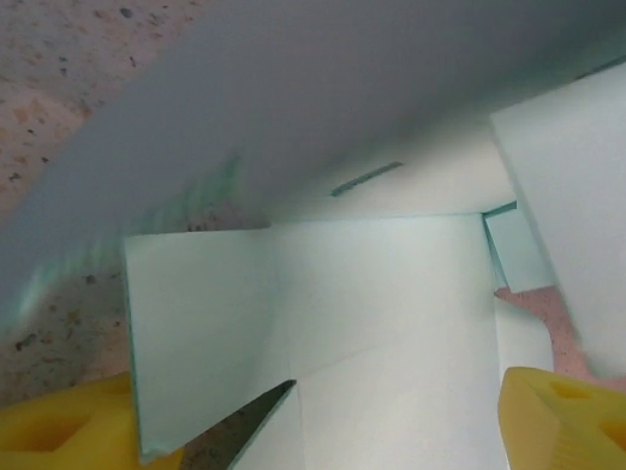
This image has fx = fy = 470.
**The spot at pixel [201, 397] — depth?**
Around 3.4 in

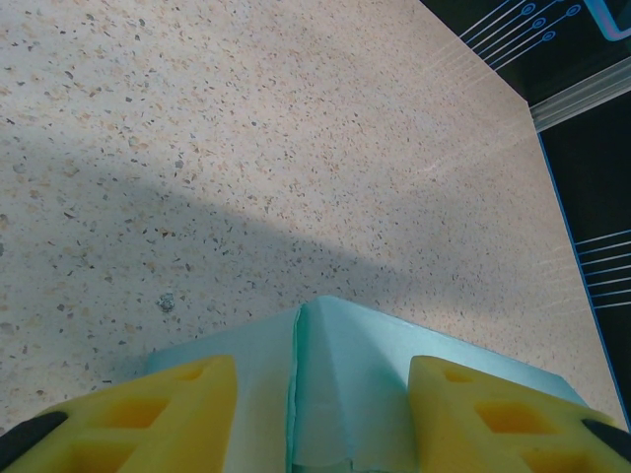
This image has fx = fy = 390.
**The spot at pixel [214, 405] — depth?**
Around 3.1 in

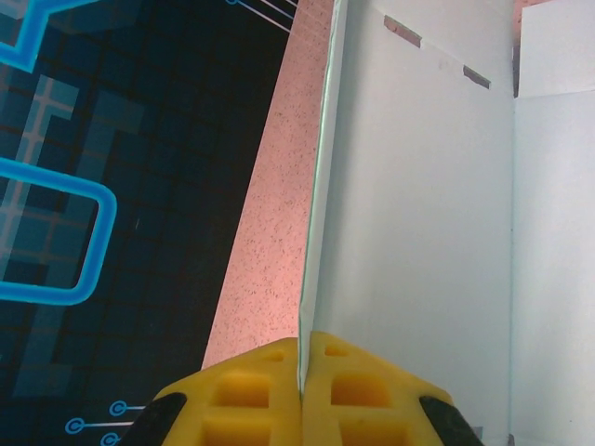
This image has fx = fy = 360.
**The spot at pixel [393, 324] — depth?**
Around 4.7 in

